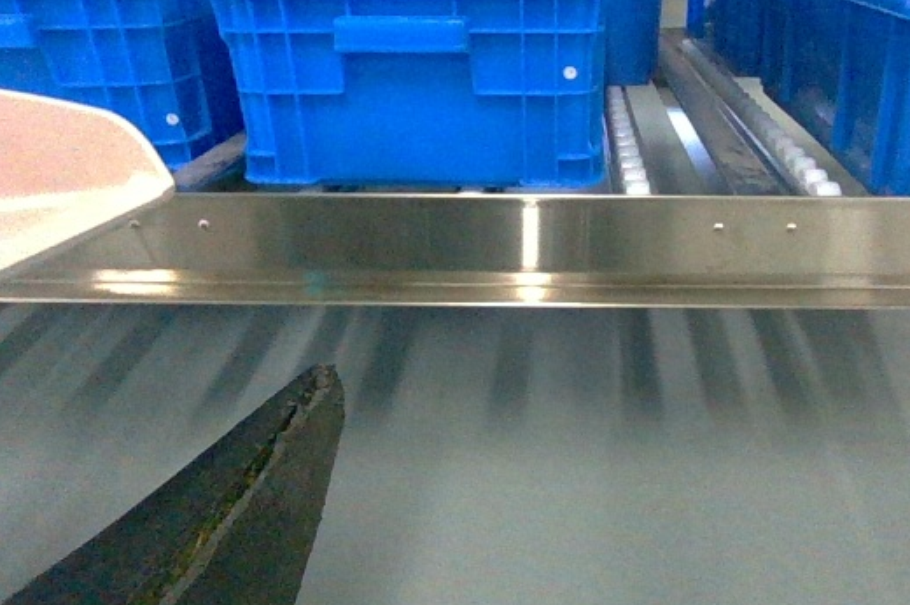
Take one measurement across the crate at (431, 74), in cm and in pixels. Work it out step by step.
Actual size ~ 29.4 cm
Edge pixels: (236, 73), (602, 75)
Apparent size = sqrt((602 - 236)**2 + (75 - 73)**2) = 366 px
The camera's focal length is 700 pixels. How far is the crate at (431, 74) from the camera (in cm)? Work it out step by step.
Depth = focal length * actual size / apparent size = 700 * 29.4 / 366 = 56.2 cm
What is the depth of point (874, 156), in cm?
60.1
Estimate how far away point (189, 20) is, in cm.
60.9
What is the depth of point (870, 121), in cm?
60.9
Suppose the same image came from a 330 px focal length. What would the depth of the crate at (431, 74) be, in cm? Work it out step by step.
Depth = focal length * actual size / apparent size = 330 * 29.4 / 366 = 26.5 cm
